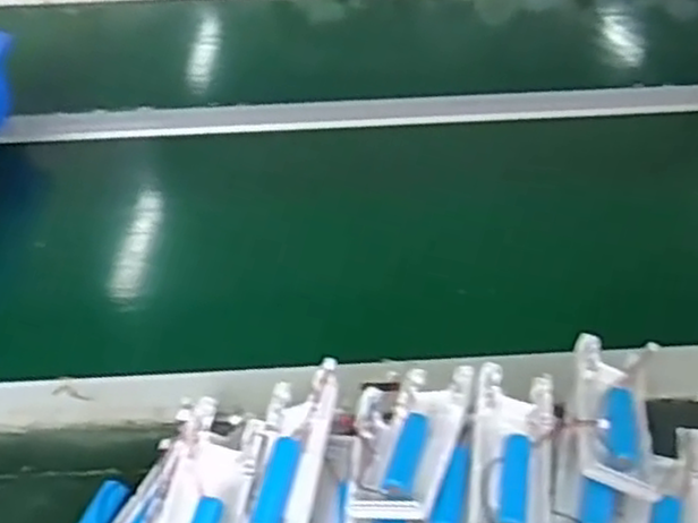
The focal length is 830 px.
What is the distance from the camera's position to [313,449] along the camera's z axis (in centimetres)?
43.1

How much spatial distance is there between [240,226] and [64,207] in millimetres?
176

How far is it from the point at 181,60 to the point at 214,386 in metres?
0.86

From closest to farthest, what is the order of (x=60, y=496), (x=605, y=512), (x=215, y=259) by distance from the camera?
(x=605, y=512)
(x=60, y=496)
(x=215, y=259)

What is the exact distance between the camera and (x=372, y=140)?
89.9 cm

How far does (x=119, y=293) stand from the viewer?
829 millimetres

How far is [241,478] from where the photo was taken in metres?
0.44

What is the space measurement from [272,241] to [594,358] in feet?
1.54

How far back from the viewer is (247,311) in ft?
2.85

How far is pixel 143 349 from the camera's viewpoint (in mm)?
820

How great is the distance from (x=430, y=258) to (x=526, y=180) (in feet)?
0.59

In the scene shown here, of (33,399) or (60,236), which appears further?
(60,236)

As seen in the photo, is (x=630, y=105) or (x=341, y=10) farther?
(x=341, y=10)

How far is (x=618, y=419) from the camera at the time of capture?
441 millimetres

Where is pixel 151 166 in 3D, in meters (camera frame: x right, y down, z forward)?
(-0.203, -0.097, 0.854)

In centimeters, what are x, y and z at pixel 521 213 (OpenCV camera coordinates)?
(21.4, -6.0, 101.4)

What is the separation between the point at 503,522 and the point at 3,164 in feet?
2.04

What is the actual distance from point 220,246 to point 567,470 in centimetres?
51.9

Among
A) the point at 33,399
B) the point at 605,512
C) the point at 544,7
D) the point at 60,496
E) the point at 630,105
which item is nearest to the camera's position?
the point at 605,512

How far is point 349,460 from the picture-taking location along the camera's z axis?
42.9 cm

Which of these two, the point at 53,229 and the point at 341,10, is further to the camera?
the point at 341,10

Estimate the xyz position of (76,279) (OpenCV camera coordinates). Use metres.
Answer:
(-0.269, 0.017, 0.828)

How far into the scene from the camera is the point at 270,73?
1.28 m
